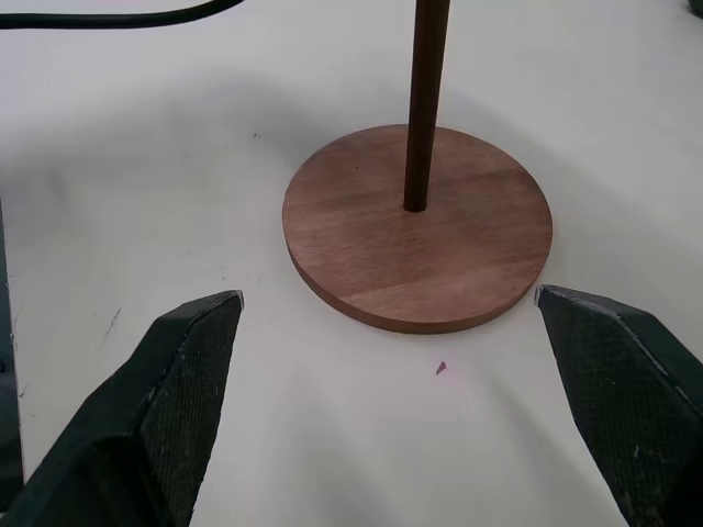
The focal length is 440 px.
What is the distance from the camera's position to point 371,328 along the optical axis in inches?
7.81

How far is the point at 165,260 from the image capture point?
0.224 meters

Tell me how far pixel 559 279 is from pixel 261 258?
14.9 centimetres

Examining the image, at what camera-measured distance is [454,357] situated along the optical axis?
188 millimetres

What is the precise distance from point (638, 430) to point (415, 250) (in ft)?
0.491

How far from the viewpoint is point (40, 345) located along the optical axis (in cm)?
19.8

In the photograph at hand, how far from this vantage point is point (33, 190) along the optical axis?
25.8 cm

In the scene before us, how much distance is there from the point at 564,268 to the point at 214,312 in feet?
0.618

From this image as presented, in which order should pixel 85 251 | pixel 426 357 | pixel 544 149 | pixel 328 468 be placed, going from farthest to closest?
pixel 544 149
pixel 85 251
pixel 426 357
pixel 328 468

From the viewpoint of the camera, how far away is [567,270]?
0.706 feet

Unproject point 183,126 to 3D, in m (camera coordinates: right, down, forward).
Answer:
(-0.109, -0.092, 0.291)

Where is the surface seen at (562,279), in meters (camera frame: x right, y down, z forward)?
(0.107, 0.008, 0.212)

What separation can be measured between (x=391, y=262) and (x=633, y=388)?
144 mm

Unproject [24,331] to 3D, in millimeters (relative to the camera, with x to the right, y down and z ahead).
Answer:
(-152, 32, 202)

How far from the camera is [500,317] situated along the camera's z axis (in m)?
0.200

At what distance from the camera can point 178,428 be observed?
0.217ft

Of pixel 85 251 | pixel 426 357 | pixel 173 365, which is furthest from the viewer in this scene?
pixel 85 251

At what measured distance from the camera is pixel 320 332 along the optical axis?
0.198 metres

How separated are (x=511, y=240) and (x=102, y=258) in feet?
0.690

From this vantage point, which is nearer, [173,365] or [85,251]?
[173,365]

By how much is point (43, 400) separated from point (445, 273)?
0.185 m

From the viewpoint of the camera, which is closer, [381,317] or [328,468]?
[328,468]

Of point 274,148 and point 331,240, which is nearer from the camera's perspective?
point 331,240
